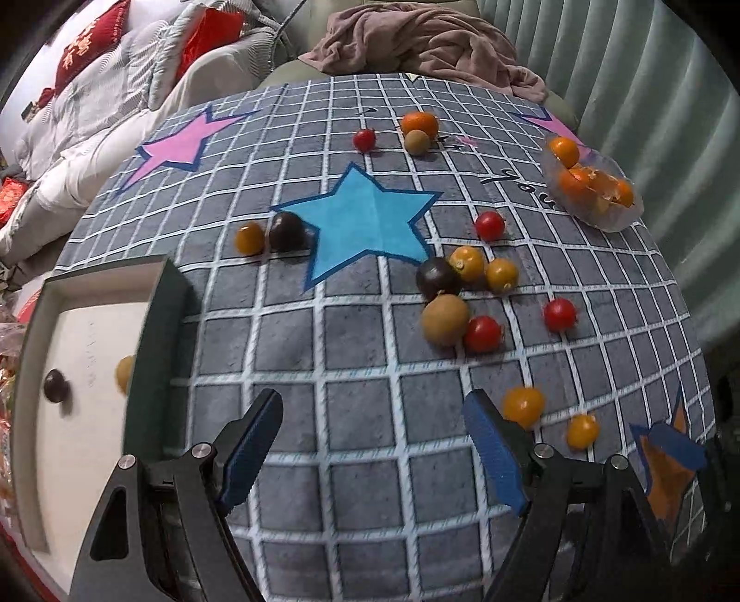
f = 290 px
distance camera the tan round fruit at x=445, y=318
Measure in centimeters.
14.1 cm

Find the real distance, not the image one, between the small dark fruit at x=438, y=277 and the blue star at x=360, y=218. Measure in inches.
3.2 in

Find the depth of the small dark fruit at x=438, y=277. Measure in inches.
6.1 in

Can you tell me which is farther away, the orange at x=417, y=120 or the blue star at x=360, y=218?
The orange

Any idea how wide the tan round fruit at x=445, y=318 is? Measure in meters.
0.025 m

